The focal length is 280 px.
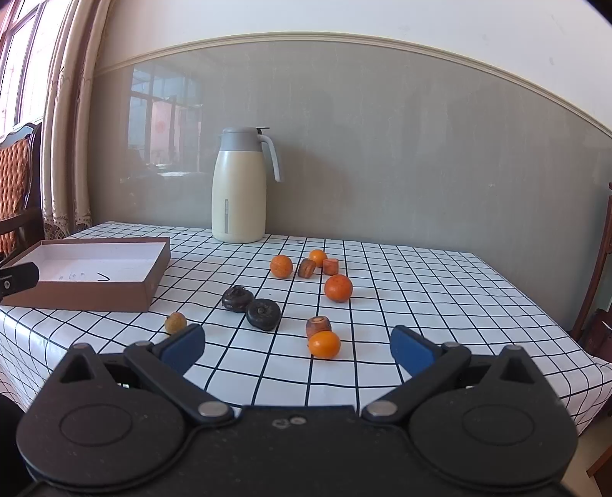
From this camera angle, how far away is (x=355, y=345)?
32.7 centimetres

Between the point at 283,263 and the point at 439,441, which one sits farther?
the point at 283,263

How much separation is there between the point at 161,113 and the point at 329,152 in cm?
52.8

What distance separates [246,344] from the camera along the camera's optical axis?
31.5cm

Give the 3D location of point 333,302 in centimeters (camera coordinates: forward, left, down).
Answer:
(43.5, -4.3, 8.2)

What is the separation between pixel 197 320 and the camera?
13.85 inches

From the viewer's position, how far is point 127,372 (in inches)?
2.85

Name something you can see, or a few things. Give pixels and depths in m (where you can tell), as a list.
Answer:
- small yellowish fruit (175,322)
- cream thermos jug (239,187): 0.636 m

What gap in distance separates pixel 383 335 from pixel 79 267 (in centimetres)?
57.1

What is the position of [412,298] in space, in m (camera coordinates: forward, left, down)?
(0.458, -0.180, 0.084)

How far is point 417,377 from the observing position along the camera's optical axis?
6.9 centimetres

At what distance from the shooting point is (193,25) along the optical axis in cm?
64.7

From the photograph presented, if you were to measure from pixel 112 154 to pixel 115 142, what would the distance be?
0.04 meters

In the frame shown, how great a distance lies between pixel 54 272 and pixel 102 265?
11.5 centimetres

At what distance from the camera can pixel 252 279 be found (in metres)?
0.49

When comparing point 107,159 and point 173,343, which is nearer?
point 173,343

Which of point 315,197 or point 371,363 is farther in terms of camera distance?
point 315,197

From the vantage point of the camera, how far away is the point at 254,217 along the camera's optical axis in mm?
672
